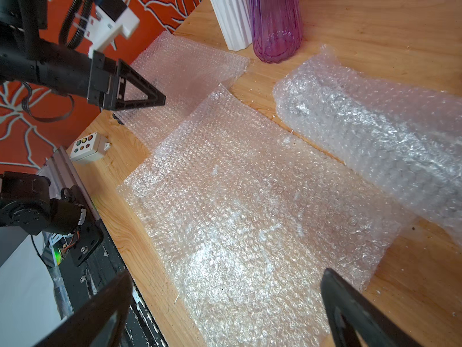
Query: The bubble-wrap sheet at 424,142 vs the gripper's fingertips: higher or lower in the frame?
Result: Higher.
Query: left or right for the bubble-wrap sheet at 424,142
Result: Right.
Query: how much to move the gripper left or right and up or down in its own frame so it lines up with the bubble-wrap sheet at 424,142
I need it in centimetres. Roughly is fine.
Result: Right 18 cm / up 3 cm.
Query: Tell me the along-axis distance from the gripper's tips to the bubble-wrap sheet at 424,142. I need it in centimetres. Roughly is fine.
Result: 11 cm.
